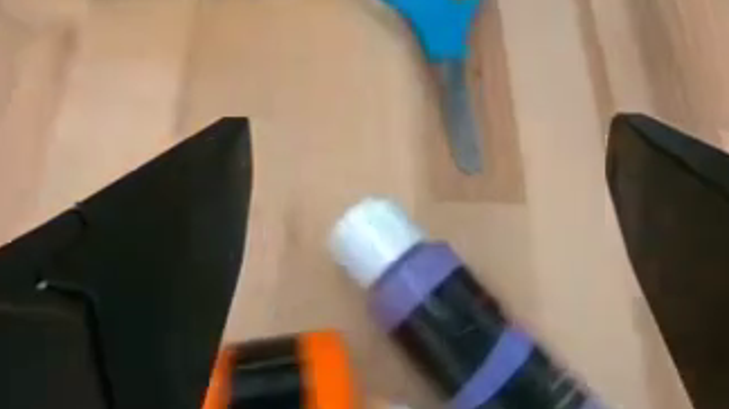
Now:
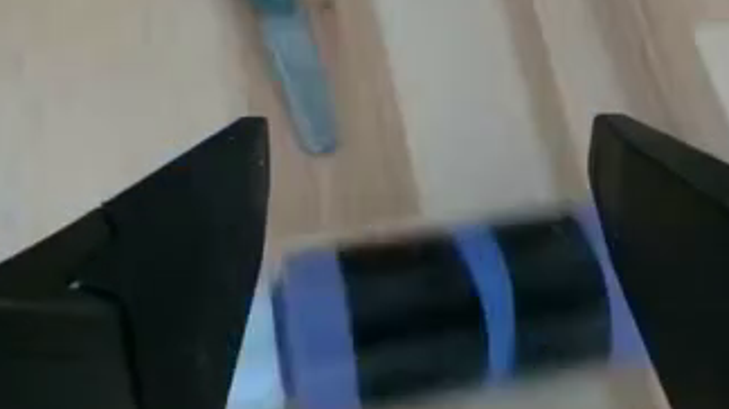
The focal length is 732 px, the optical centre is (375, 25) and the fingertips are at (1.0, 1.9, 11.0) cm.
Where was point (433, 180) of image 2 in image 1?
[540, 205]
